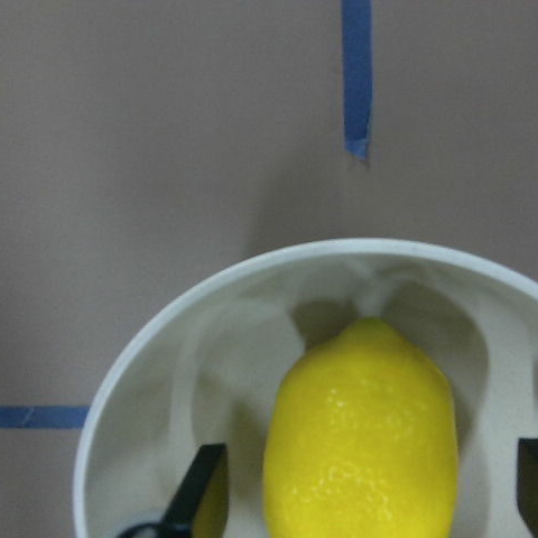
To point right at the bowl at (172, 369), I need to shift 2.3 in to the left and 1.1 in up.
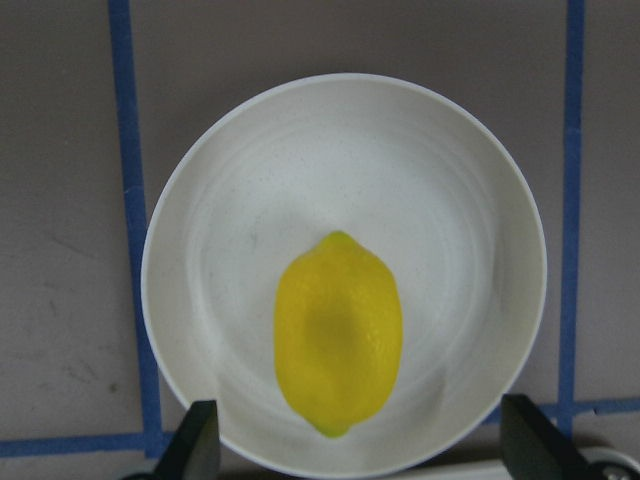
To point right at the lemon, I need to shift 0.2 in to the left and 0.6 in up.
